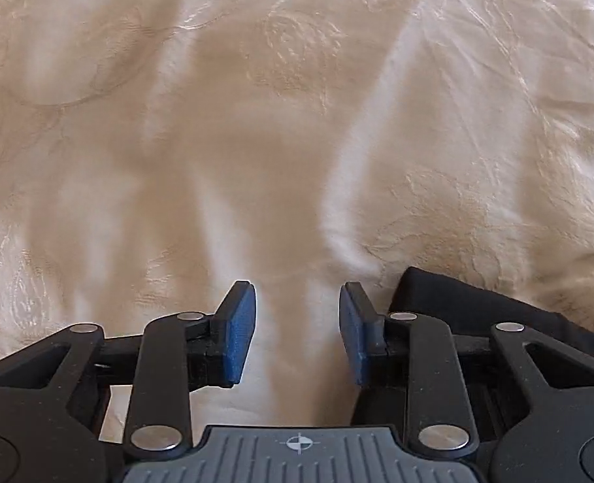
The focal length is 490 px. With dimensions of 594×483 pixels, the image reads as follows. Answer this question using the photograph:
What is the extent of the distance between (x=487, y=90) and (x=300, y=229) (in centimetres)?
12.6

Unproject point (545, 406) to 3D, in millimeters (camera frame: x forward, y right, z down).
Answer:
(64, 37, 26)

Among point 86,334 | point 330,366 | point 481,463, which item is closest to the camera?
point 481,463

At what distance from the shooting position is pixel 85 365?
0.266ft

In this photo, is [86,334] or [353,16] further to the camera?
[353,16]

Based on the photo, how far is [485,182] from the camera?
229 millimetres

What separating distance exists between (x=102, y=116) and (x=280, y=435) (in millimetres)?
222

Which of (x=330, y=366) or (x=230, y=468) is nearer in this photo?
(x=230, y=468)

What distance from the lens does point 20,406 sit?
66 mm

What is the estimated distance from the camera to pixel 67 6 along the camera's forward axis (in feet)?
0.805

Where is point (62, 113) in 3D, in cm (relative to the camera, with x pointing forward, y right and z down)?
(24.0, -12.9, -6.7)

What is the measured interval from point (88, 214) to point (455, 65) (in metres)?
0.208

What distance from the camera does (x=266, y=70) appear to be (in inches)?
9.49

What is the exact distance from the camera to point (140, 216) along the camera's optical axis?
231mm

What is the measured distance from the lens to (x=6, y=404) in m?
0.066

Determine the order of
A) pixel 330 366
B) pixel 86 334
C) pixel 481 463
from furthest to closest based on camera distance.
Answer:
pixel 330 366 > pixel 86 334 > pixel 481 463

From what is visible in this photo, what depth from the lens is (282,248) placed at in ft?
0.741

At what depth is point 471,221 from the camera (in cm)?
22.6

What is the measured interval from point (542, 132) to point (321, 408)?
18.0 centimetres

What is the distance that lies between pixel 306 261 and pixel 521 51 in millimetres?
171

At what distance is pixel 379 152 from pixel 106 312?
153 mm

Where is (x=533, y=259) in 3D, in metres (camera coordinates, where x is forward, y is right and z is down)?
(0.222, 0.117, 0.011)

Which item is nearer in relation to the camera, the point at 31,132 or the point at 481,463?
the point at 481,463
